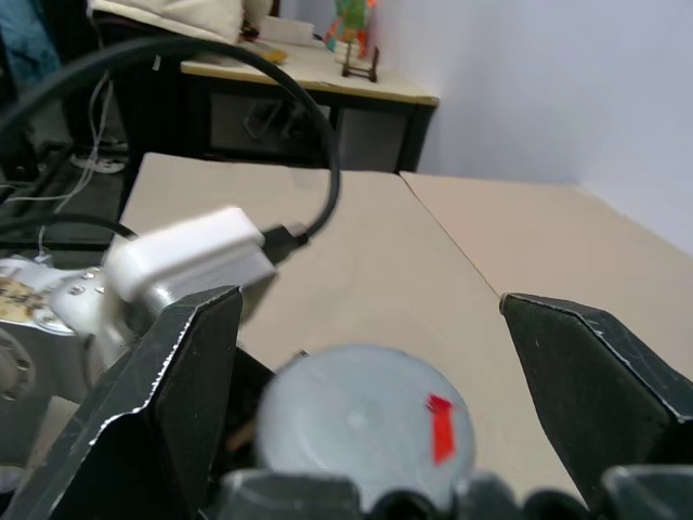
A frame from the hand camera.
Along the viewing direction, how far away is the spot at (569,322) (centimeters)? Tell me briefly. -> Roughly 7.8 cm from the viewpoint.
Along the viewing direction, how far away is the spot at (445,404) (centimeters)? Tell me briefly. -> Roughly 8.9 cm from the viewpoint.
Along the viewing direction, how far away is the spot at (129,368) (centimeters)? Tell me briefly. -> Roughly 6.3 cm from the viewpoint.
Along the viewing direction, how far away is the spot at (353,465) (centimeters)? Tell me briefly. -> Roughly 7.5 cm from the viewpoint.
